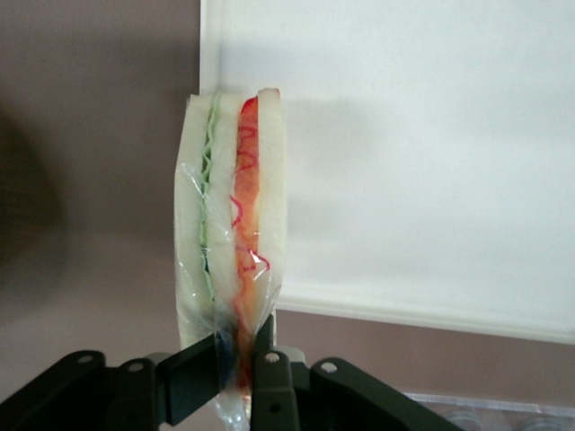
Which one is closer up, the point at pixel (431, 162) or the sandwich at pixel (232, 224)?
The sandwich
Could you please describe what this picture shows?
A black gripper is holding a sandwich in clear wrapping above a brownish surface, next to a large white tray-like object.
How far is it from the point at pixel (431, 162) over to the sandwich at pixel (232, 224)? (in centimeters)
16.9 centimetres
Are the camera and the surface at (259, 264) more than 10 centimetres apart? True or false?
True
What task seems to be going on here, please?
The gripper seems to be picking up or moving a wrapped sandwich.
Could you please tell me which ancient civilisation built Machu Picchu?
Machu Picchu was built by the Inca civilisation in the fifteenth century.
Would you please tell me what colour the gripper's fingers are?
Black
